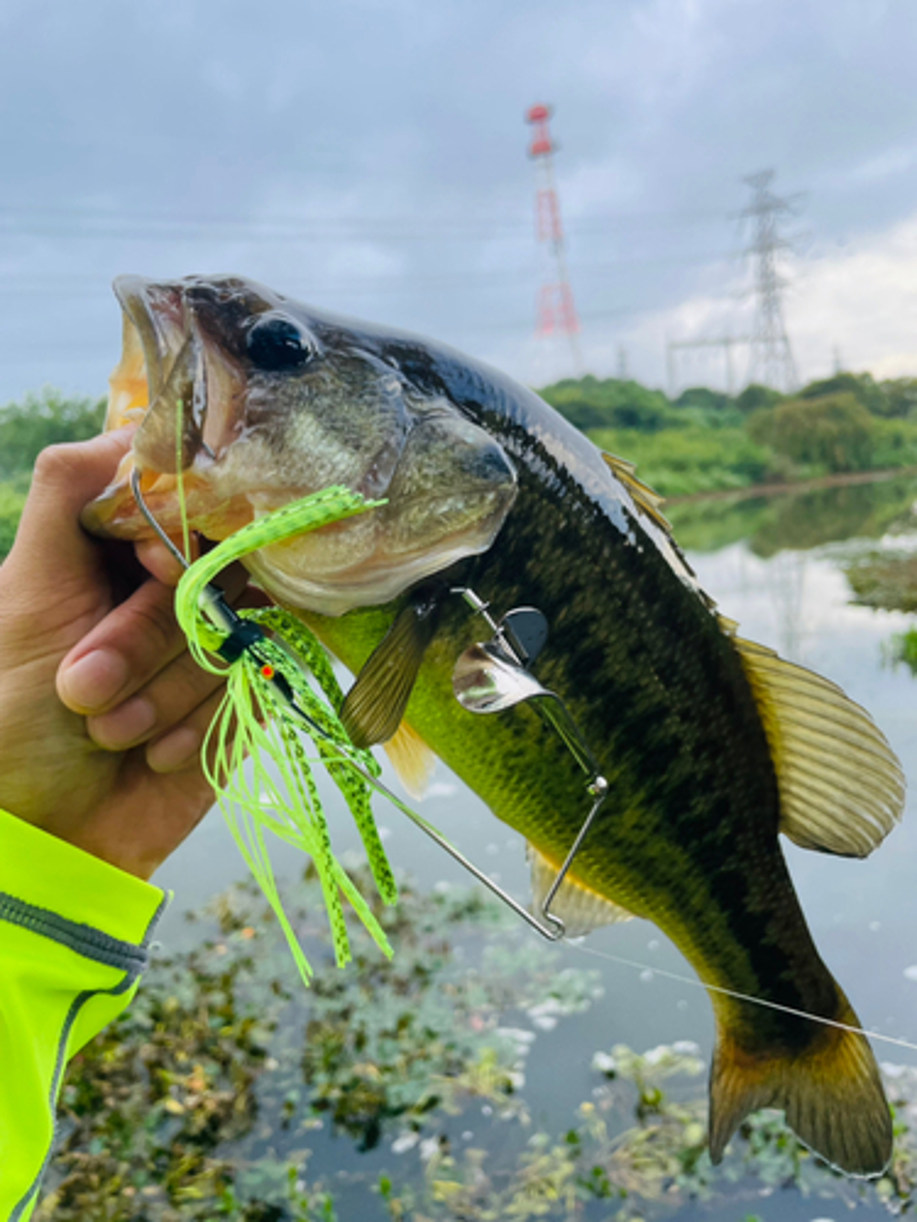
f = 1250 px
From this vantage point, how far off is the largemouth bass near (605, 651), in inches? 12.6 inches or so.
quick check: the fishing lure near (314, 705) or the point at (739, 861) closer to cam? The fishing lure near (314, 705), I think.
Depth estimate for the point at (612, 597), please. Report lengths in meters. Approximately 0.320 meters.
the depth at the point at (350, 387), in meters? That's 0.298 meters.
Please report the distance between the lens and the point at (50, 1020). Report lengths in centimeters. I'd estimate 34.2 centimeters.
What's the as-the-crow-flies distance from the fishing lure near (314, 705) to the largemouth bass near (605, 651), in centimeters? Just about 7.7 centimeters.
